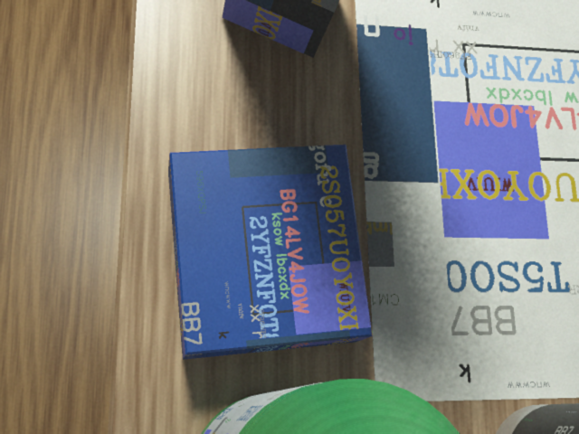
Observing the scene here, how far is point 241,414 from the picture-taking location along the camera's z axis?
21.9 centimetres

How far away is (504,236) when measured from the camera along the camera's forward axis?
34.3 cm

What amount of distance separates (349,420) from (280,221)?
0.149m

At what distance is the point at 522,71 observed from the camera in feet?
1.204

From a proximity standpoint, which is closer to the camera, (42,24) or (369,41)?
(369,41)

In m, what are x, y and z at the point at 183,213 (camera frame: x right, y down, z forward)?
(-0.041, -0.001, 0.293)

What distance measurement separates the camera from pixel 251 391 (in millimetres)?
306

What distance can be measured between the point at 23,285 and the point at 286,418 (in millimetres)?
902

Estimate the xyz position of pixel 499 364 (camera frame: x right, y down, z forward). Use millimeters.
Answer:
(91, 64, 327)

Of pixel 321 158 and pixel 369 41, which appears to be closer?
pixel 321 158

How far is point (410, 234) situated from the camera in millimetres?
335

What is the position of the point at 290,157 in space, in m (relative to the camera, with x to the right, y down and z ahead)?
(0.001, -0.024, 0.306)

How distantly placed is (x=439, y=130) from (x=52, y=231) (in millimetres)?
777

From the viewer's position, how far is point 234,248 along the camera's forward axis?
0.961 feet

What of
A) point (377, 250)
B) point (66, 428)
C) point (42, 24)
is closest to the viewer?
point (377, 250)

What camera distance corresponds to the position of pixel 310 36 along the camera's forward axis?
13.08 inches

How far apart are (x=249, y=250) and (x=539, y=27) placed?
0.194 m

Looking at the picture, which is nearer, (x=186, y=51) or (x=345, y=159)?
(x=345, y=159)

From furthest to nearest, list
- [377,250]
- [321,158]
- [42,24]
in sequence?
[42,24] → [377,250] → [321,158]

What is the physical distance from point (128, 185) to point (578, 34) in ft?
0.767

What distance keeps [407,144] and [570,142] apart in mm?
82

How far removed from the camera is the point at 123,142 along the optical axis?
106.9 cm

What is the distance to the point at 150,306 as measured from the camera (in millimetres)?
308
